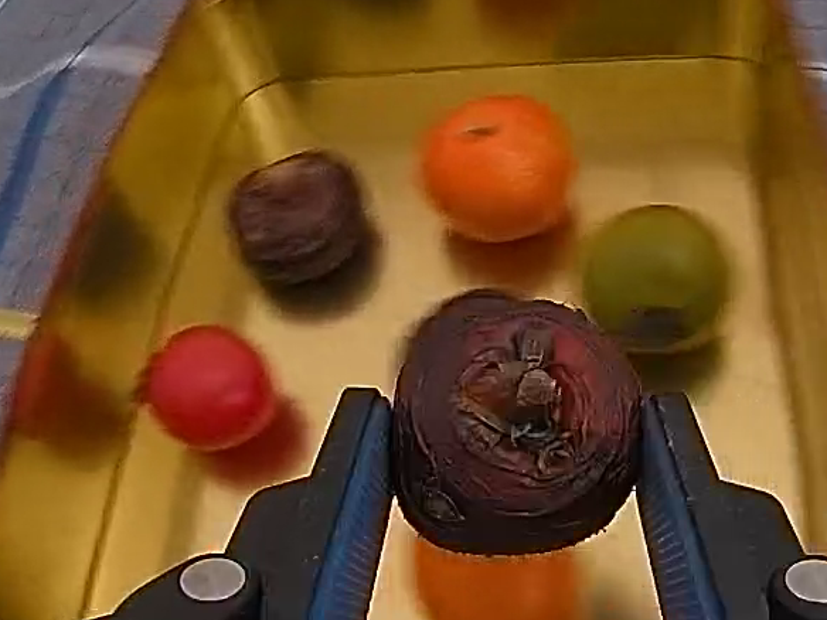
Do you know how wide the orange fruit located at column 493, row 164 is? 4.0 centimeters
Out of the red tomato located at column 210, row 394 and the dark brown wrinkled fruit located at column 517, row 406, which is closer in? the dark brown wrinkled fruit
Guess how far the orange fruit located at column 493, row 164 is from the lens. 21.9 centimeters
